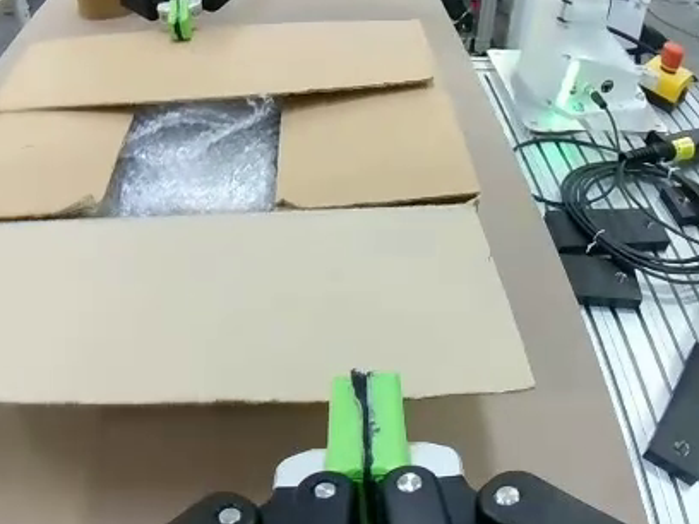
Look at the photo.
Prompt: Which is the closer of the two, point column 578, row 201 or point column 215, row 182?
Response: Point column 215, row 182.

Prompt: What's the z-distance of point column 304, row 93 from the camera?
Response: 44 cm.

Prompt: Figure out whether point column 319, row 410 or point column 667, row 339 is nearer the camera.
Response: Point column 319, row 410.

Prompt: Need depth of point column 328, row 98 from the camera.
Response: 44 cm.

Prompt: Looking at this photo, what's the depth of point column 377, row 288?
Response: 31 cm.

